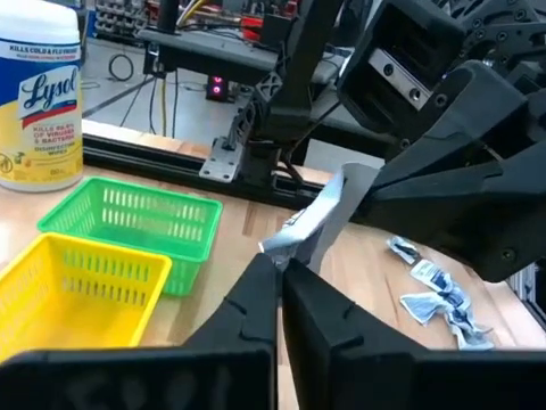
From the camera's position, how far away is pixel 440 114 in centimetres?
15.8

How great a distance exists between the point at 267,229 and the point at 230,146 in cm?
21.1

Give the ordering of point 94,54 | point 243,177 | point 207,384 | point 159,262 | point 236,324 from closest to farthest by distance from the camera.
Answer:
point 207,384
point 236,324
point 159,262
point 243,177
point 94,54

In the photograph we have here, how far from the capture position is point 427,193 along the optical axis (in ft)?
0.379

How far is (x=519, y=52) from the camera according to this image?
0.205m

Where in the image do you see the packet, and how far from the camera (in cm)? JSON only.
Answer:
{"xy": [288, 244], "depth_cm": 10.2}

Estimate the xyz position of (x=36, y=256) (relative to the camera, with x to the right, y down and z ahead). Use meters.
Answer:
(-0.191, 0.042, 0.284)

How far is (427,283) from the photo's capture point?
465 millimetres

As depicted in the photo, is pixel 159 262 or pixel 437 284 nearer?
pixel 159 262

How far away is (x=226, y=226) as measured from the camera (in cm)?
47.9

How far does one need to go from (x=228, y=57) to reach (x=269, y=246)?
827 millimetres

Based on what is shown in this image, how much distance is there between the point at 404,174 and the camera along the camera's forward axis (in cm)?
11.9

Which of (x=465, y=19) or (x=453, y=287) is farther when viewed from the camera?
(x=453, y=287)

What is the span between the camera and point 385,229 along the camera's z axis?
0.126m

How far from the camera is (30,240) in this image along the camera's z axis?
36.8 cm

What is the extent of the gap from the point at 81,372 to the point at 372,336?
46 millimetres

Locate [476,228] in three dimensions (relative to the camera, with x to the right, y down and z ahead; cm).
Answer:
(7.8, 0.9, 14.7)

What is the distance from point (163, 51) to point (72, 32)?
0.517 meters
